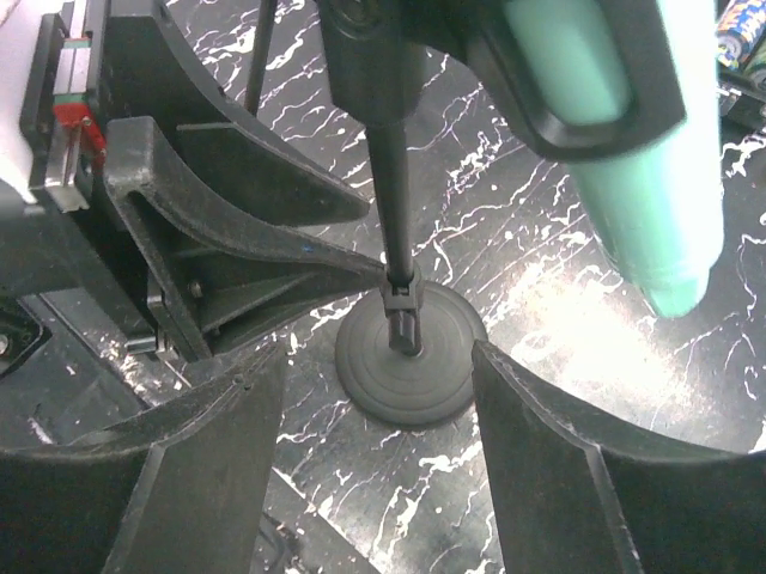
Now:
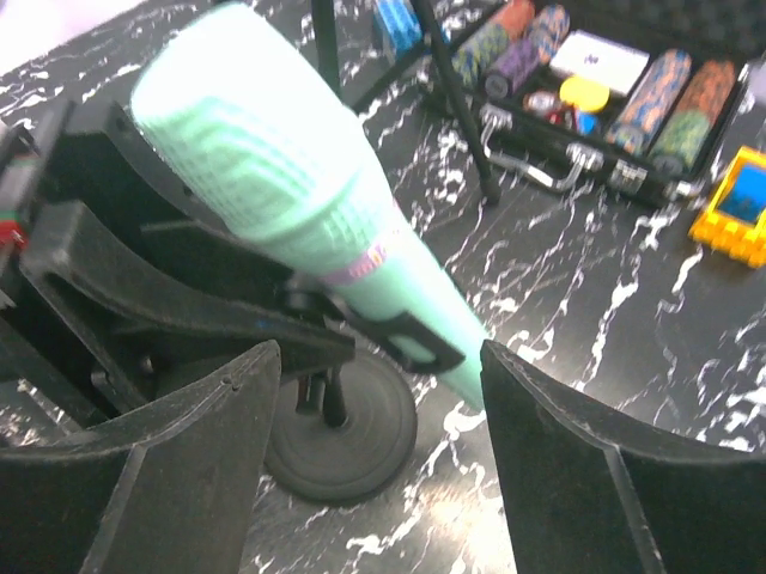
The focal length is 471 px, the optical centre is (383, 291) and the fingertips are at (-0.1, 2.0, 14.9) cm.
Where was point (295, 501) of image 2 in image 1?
[370, 424]
